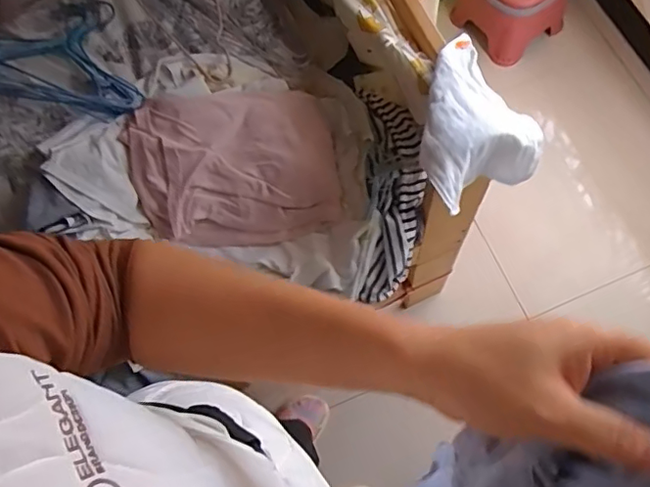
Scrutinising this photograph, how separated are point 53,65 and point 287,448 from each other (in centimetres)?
72.8

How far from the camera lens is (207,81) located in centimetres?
86.9

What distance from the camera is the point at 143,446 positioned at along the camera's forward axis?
24.7 centimetres

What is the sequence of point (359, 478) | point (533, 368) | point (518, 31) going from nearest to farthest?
point (533, 368), point (359, 478), point (518, 31)

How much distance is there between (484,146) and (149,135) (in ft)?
1.543

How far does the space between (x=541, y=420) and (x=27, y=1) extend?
116.9cm

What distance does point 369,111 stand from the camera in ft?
2.879

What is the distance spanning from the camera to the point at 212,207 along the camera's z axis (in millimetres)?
853

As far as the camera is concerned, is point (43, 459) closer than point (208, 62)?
Yes

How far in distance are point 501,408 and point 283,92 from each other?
0.715 metres

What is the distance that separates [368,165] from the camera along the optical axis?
84.1 cm

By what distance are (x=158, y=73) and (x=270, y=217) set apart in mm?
289

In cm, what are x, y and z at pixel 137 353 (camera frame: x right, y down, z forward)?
(-11.0, 6.5, 33.4)

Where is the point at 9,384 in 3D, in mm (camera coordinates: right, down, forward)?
(-116, 52, 212)

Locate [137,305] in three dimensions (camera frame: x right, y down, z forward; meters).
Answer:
(-0.107, 0.036, 0.325)

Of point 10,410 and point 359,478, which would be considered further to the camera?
point 359,478

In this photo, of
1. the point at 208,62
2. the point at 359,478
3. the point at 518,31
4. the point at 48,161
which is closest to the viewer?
the point at 48,161

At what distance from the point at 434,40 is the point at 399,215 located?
0.851 feet

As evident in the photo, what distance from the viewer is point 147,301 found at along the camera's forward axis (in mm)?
323

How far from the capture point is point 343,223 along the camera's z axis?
2.688 ft

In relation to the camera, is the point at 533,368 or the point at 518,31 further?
the point at 518,31

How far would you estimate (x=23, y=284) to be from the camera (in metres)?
0.272

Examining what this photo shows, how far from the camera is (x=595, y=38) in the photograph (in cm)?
157.2
